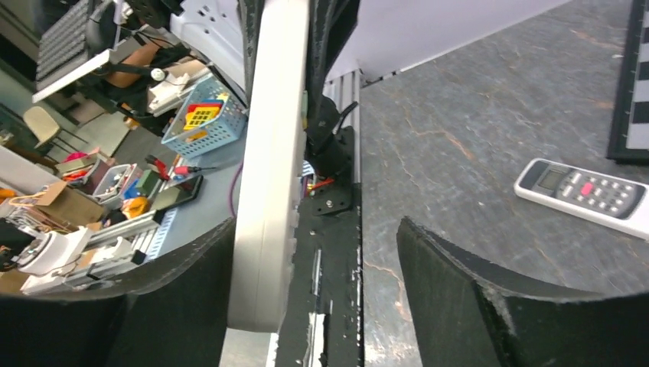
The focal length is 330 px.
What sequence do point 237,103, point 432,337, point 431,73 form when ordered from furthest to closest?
point 237,103, point 431,73, point 432,337

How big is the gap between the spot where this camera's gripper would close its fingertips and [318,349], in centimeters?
30.5

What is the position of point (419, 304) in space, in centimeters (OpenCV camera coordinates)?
(3.0, 3.8, 10.4)

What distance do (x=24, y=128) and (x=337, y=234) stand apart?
5.398 metres

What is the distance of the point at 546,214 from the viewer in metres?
0.364

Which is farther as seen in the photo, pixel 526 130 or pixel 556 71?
pixel 556 71

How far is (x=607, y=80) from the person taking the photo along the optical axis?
17.01 inches

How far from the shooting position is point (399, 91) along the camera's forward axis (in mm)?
644

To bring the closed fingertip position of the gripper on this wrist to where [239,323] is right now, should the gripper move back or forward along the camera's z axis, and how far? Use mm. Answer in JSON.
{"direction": "back", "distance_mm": 34}

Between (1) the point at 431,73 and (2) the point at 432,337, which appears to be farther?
(1) the point at 431,73

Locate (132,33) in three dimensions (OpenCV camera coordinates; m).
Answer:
(-0.381, -0.304, 0.657)

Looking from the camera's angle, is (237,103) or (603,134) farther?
(237,103)

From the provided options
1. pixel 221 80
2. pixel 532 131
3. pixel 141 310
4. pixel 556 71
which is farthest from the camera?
pixel 221 80

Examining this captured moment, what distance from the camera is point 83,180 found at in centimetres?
292.7

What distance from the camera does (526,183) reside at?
0.381 meters

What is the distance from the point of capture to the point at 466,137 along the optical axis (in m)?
0.490

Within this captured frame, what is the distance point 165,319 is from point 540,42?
2.176 feet

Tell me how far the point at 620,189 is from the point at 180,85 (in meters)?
1.320

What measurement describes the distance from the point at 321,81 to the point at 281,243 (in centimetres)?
7.2

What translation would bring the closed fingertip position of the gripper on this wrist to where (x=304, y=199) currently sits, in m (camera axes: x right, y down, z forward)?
(-0.029, 0.009, 0.419)

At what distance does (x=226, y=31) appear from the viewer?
431mm

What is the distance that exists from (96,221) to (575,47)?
10.741ft

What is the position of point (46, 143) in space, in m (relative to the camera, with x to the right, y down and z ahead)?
(-3.673, -0.549, 4.352)

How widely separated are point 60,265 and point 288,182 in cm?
95.1

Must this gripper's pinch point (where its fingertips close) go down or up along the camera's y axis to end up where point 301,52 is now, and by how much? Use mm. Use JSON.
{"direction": "up", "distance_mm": 69}

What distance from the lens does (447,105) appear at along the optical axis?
55.3 centimetres

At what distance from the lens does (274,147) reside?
0.124 m
